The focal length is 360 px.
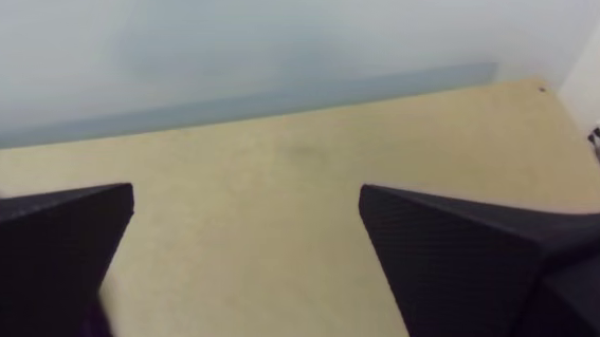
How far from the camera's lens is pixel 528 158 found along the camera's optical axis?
292mm

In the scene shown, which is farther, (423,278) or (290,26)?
(290,26)

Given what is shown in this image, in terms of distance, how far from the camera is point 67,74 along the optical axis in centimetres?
26.4

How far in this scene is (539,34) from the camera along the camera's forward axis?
16.22 inches

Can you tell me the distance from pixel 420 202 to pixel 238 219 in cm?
18.7

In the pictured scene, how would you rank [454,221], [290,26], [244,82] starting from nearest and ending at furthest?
1. [454,221]
2. [290,26]
3. [244,82]

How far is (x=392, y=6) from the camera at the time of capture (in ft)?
1.011

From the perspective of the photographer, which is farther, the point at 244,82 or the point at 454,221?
the point at 244,82

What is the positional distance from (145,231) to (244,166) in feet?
0.294

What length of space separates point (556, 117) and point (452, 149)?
154 mm

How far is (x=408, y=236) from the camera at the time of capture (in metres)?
0.087

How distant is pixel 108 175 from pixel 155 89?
96 mm

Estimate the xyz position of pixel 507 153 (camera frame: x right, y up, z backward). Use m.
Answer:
(0.190, 0.005, -0.294)

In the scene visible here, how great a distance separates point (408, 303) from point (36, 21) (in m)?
0.303

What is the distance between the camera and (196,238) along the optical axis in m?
0.243

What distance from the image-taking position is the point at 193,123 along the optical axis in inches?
14.08

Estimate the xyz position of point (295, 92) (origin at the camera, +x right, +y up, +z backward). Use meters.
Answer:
(-0.004, 0.077, -0.363)

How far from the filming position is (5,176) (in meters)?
0.245

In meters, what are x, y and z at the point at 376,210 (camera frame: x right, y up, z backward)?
(0.022, -0.013, -0.104)

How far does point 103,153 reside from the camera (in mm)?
270

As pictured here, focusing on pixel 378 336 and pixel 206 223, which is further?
pixel 206 223

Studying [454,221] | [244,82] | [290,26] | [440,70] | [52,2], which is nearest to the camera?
[454,221]

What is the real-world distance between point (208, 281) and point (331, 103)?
0.240m
